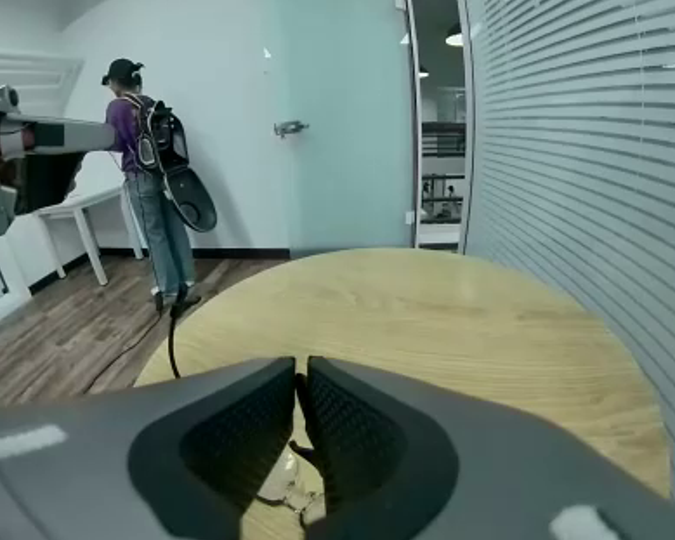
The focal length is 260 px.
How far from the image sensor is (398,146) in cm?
151.9

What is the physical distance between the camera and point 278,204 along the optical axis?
1785 mm

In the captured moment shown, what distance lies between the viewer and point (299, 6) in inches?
43.49

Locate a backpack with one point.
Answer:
(162,132)

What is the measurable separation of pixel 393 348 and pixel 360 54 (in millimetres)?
1649

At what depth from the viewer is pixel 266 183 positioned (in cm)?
171.6

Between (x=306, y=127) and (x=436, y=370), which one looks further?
(x=306, y=127)

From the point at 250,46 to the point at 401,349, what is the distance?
6.176ft

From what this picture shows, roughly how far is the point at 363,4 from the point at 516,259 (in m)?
1.609

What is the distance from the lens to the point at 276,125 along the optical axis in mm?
1445

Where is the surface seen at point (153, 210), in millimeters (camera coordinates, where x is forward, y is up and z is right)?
(1291, 326, -1080)

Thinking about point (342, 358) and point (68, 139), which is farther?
point (342, 358)

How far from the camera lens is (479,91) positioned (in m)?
0.599

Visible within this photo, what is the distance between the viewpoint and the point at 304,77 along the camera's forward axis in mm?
1337

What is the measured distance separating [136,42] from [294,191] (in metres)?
1.782

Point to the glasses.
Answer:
(295, 478)

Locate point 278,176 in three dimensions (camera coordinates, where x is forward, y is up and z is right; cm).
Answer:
(168.3, 63.9, -39.8)

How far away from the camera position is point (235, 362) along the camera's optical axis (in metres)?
0.286

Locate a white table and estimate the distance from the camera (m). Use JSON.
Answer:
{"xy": [82, 216], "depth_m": 1.458}

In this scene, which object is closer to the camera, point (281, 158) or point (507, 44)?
point (507, 44)
